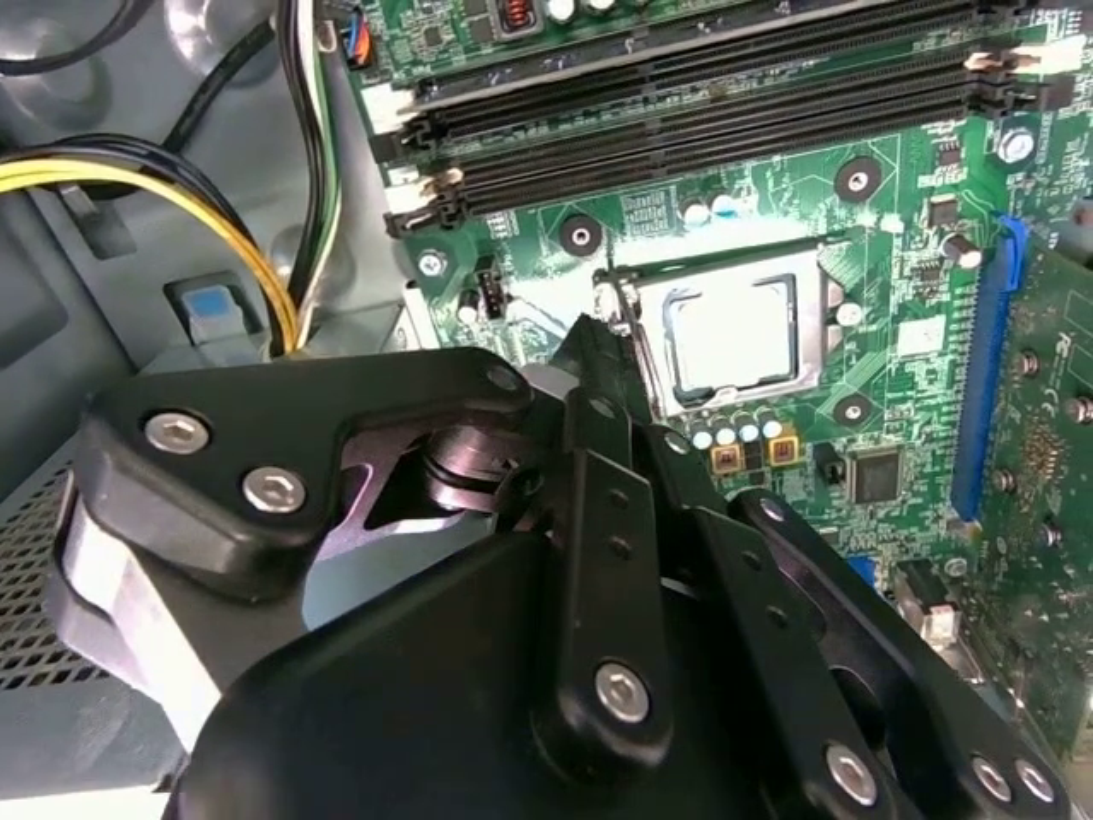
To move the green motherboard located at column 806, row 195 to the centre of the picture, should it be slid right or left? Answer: Left
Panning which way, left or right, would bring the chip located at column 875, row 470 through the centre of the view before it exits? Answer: Right
